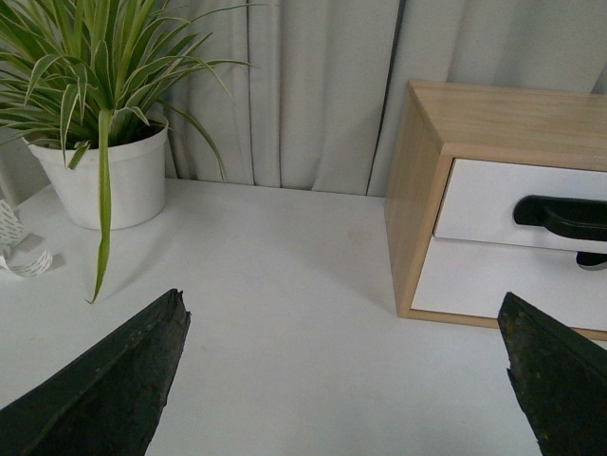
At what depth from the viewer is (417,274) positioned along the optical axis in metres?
0.40

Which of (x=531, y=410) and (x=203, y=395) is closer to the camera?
(x=531, y=410)

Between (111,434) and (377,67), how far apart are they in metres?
0.56

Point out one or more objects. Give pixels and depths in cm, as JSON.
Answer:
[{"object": "drawer", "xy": [488, 199], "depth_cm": 33.7}]

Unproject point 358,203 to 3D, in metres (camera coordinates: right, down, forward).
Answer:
(0.098, -0.052, 0.667)

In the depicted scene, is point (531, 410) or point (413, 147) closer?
point (531, 410)

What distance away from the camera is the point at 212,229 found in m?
0.58

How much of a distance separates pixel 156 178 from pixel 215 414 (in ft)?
1.19

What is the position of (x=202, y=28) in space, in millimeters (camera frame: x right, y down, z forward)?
(-143, -290, 532)

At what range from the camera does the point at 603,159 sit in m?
0.31

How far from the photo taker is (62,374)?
68 millimetres

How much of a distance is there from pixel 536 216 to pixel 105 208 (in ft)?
1.41

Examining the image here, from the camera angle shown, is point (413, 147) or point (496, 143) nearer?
point (496, 143)

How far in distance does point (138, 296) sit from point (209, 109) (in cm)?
32.5

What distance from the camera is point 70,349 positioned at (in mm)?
382

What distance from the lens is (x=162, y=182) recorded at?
589 mm

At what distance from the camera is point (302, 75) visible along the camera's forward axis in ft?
1.88

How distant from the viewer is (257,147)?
0.65m
